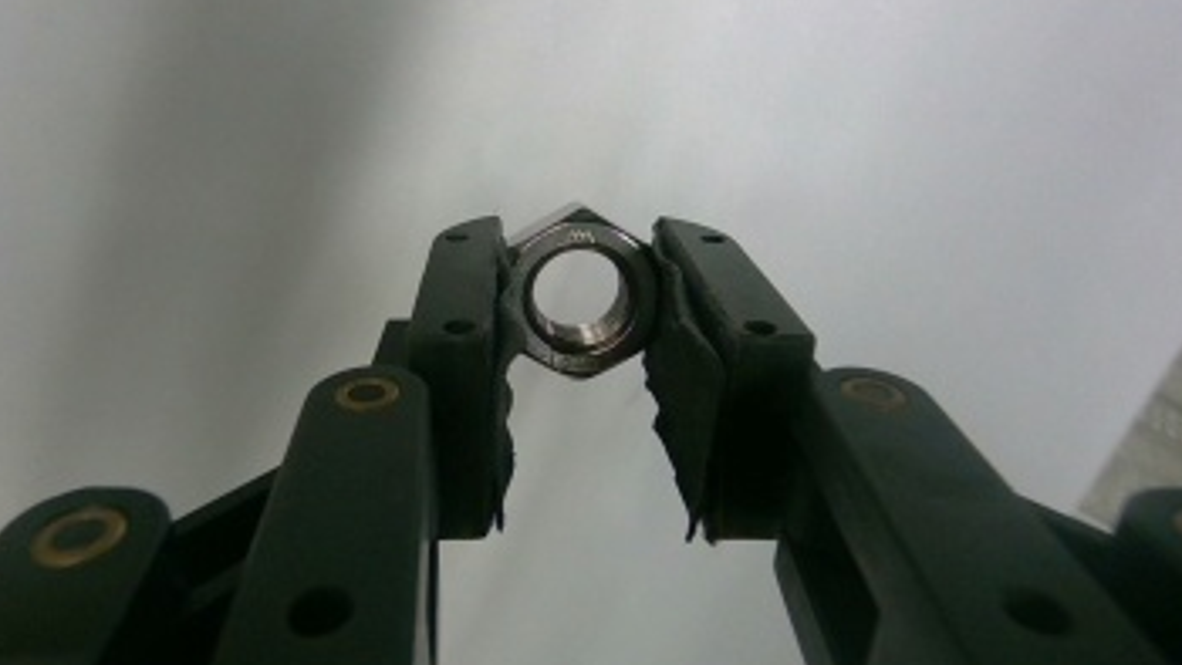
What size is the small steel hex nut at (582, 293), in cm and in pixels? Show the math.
True size ≈ 2.1 cm
Endpoints: (546, 221), (617, 362)
Apparent size = √((617 - 546)² + (362 - 221)²) = 158 px
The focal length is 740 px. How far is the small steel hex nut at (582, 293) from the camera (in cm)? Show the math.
Depth = focal length × true size / apparent size = 740 × 2.1 / 158 = 9.8 cm
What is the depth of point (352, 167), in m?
0.138
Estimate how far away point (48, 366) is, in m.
0.144
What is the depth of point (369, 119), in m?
0.136
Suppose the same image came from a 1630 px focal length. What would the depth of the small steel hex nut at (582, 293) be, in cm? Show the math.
Depth = focal length × true size / apparent size = 1630 × 2.1 / 158 = 21.7 cm
